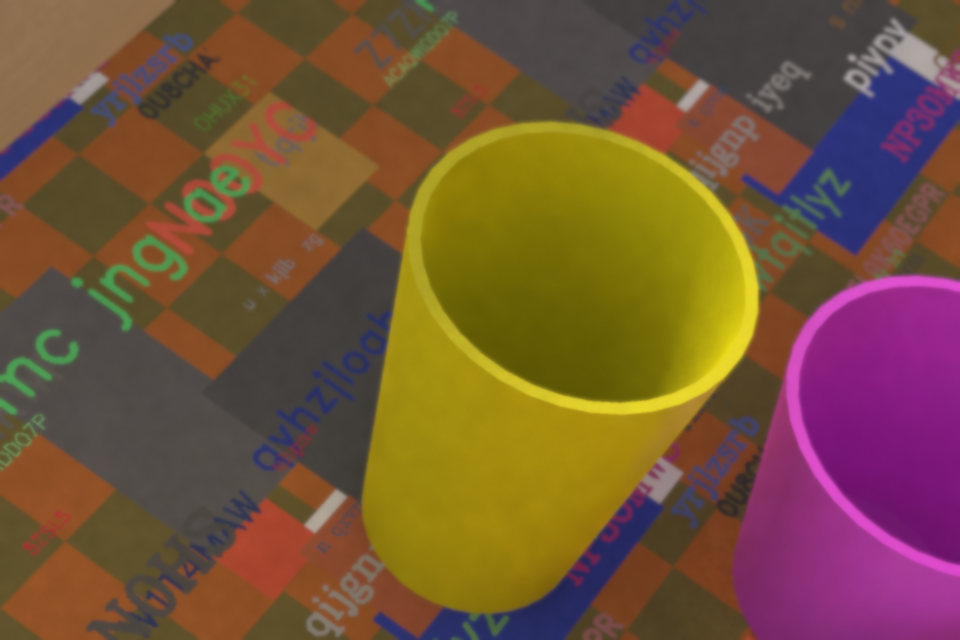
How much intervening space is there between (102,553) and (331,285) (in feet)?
0.347

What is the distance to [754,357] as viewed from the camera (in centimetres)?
71.0

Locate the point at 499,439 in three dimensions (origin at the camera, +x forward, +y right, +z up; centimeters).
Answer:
(56.6, 0.4, -2.6)

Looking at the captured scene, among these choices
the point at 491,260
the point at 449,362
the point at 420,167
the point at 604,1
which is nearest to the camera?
the point at 449,362

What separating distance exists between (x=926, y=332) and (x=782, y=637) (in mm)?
84

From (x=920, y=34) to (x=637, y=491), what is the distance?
20.9 cm

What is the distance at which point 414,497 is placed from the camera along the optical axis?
607mm

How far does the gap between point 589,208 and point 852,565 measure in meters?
0.104

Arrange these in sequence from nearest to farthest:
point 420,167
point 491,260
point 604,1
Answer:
1. point 491,260
2. point 420,167
3. point 604,1

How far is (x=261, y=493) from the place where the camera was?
25.42 inches

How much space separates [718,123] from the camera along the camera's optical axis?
759 millimetres

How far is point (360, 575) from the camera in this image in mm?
639

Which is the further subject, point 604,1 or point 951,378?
point 604,1

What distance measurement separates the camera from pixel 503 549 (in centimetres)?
60.8

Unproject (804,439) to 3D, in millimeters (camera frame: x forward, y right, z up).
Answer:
(595, 75, -28)

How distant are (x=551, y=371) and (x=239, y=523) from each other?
0.285 feet

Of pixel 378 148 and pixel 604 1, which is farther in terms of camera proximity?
pixel 604 1

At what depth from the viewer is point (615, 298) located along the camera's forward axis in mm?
625

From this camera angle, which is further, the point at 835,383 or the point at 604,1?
the point at 604,1

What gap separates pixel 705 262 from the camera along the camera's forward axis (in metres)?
0.597

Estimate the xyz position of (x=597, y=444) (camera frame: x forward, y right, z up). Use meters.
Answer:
(0.562, 0.026, -0.027)

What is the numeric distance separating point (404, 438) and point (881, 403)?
0.449 feet

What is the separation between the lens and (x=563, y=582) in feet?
2.138
